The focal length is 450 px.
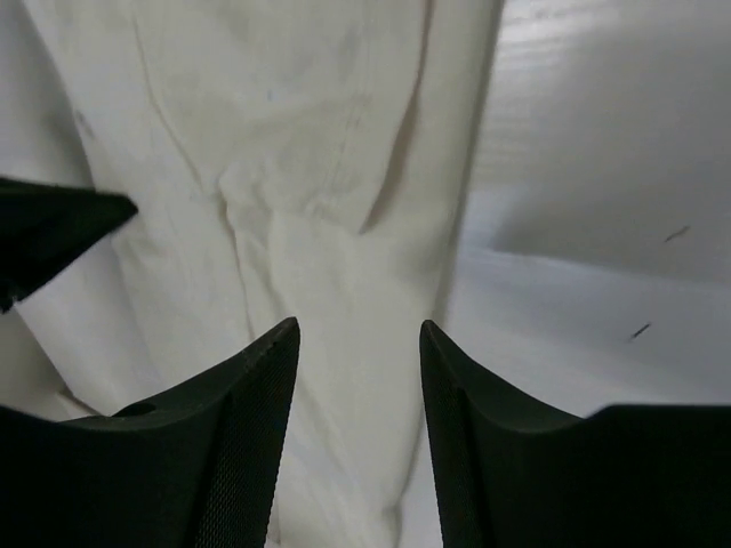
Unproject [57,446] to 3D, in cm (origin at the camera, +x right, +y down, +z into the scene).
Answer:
(-3.0, 1.7, 4.2)

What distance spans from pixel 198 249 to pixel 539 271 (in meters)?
0.20

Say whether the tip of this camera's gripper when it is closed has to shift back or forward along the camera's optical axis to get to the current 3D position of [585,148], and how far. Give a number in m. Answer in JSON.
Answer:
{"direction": "back", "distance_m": 0.022}

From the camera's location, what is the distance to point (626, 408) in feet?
0.11

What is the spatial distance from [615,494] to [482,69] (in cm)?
12.5

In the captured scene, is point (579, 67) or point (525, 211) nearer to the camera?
point (579, 67)

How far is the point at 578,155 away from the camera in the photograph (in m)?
0.13

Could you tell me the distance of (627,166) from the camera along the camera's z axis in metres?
0.12

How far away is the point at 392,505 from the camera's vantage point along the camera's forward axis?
11.71 inches

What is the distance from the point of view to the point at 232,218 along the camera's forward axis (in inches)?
9.14

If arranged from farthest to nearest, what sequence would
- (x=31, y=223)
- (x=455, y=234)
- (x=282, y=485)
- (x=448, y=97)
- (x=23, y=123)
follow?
(x=282, y=485)
(x=23, y=123)
(x=31, y=223)
(x=455, y=234)
(x=448, y=97)

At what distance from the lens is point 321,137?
0.17m

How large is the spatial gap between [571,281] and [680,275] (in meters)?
0.03

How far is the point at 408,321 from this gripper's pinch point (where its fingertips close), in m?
0.06

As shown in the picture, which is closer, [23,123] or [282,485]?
[23,123]

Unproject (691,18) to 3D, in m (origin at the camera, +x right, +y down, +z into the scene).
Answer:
(0.073, -0.058, 0.102)

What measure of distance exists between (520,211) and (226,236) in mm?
161

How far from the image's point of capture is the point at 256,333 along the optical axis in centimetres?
27.8

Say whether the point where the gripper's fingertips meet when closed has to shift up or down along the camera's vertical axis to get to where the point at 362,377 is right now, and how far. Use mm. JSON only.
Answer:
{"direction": "down", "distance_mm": 38}

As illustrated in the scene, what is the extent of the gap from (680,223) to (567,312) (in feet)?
0.15

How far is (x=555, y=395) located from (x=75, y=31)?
0.29 metres

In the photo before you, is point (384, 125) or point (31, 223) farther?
point (31, 223)

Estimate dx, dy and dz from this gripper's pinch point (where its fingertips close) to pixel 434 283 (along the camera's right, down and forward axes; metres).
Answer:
(0.030, -0.014, 0.033)

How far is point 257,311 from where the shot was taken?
10.40 inches

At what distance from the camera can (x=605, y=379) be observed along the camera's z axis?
161 mm

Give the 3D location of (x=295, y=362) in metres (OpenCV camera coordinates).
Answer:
(-0.026, 0.029, 0.142)

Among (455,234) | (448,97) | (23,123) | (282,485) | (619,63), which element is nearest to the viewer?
(619,63)
